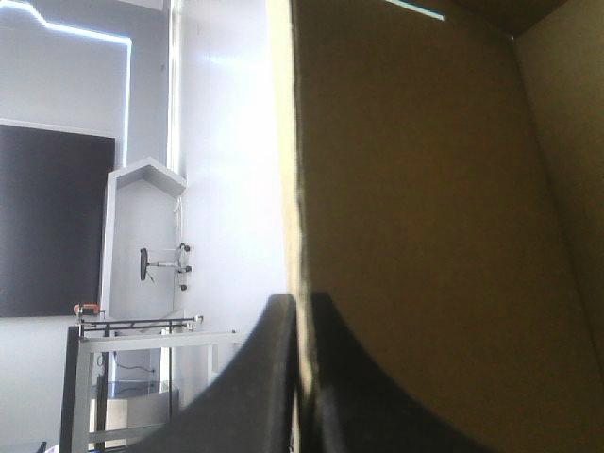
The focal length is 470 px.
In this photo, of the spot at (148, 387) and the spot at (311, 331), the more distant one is the spot at (148, 387).
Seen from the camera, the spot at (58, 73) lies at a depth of 4.46 m.
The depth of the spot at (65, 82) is 4.48 m.
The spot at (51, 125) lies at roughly 4.36 m from the camera.
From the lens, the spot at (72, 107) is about 4.47 m away.
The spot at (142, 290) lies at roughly 4.69 m from the camera.
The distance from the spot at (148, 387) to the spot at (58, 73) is 3.15 m.
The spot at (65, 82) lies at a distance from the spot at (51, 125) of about 0.46 m.
